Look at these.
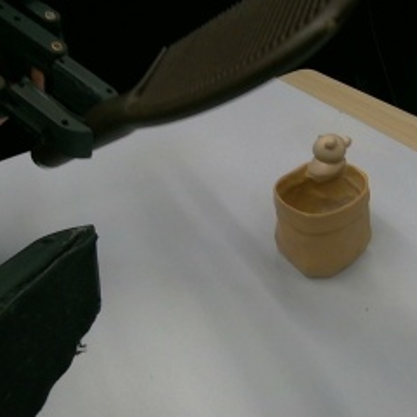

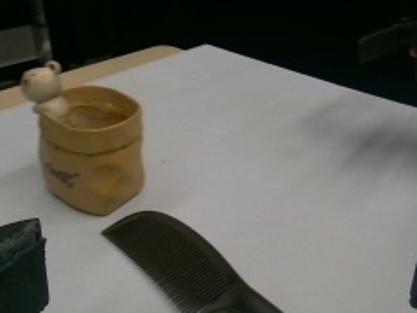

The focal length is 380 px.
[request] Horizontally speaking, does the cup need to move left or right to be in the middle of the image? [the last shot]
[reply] right
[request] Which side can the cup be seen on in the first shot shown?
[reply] right
